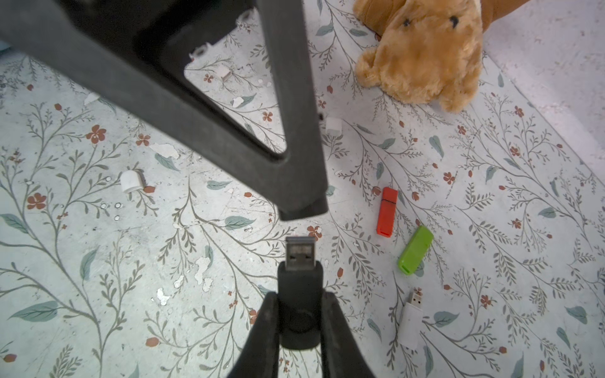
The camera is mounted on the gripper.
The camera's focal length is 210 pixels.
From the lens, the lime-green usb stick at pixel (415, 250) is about 24.4 centimetres away.
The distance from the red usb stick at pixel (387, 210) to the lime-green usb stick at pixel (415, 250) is 5.1 centimetres.
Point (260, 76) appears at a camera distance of 28.1 centimetres.
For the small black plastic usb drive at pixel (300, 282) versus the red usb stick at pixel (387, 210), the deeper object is the red usb stick.
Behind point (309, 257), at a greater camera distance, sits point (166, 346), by 9.6 centimetres.
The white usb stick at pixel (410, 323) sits 22.1 centimetres from the camera.
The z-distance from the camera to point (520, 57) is 37.2 centimetres.
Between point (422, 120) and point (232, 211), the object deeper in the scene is point (422, 120).
